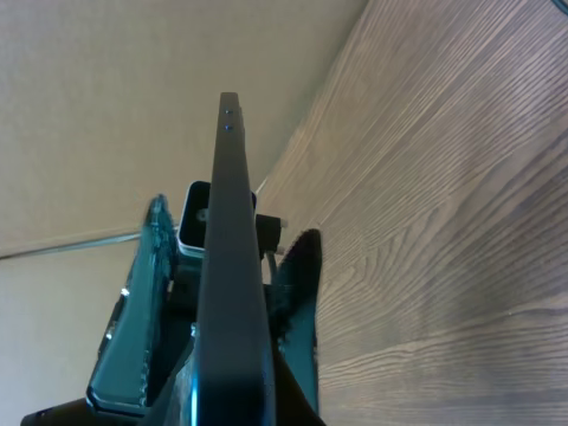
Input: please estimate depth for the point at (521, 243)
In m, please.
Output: 0.364 meters.
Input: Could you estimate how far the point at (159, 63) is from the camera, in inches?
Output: 17.4 inches.
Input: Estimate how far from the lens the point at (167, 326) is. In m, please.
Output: 0.178 meters.
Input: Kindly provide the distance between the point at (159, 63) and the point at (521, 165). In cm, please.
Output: 38.9 centimeters.
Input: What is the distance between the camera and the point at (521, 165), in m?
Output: 0.352 meters.
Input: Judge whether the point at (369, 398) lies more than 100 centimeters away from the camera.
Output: No.
